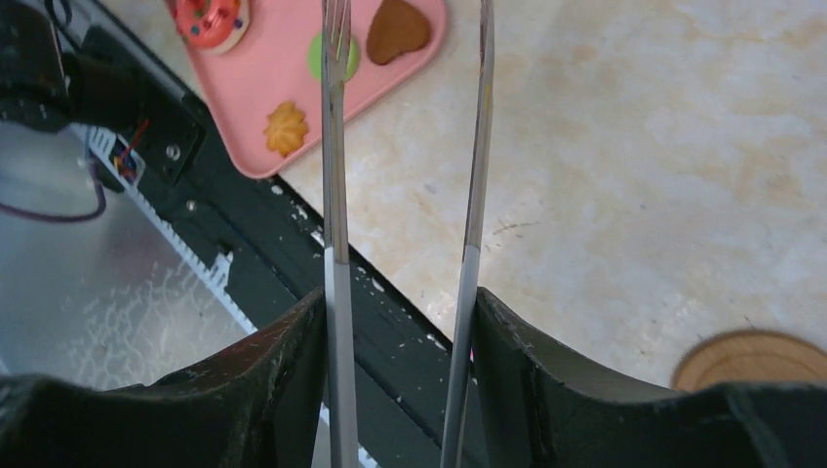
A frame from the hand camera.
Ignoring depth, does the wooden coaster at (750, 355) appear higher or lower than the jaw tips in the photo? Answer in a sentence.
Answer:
In the photo, the wooden coaster at (750, 355) appears lower than the jaw tips.
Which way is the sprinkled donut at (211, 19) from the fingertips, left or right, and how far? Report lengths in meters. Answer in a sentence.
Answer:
The sideways correction needed to align the end effector with the sprinkled donut at (211, 19) is 0.163m left.
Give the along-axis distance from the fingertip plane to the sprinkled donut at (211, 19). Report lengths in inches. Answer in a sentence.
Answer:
In the pointing direction, the distance still to close between the jaws and the sprinkled donut at (211, 19) is 11.0in.
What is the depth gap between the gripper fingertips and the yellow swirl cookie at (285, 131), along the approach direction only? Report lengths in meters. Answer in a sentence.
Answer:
The gripper's remaining advance to be level with the yellow swirl cookie at (285, 131) is 0.212m.
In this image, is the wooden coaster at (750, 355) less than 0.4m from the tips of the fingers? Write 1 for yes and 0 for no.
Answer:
1
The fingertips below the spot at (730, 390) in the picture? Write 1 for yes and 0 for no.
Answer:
0.
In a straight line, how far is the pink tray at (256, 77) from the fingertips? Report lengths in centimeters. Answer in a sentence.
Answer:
Distance from the claw tips to the pink tray at (256, 77) is estimated at 30.2cm.
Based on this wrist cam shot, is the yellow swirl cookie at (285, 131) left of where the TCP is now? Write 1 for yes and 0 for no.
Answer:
1
